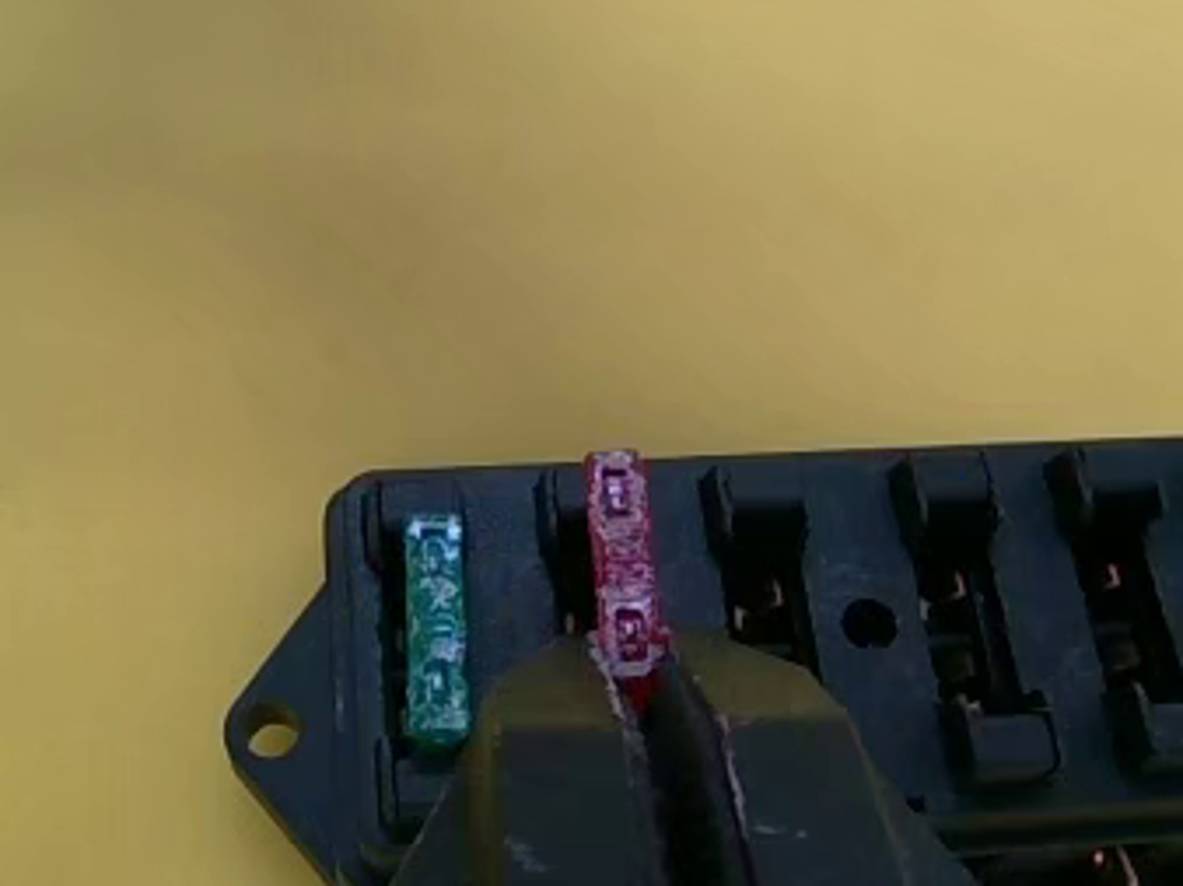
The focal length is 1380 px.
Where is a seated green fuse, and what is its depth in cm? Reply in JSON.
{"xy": [432, 621], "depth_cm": 12.1}
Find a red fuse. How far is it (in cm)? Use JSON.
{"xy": [617, 555], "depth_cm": 10.8}
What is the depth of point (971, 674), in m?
0.131
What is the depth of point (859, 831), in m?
0.070
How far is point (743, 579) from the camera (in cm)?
13.1
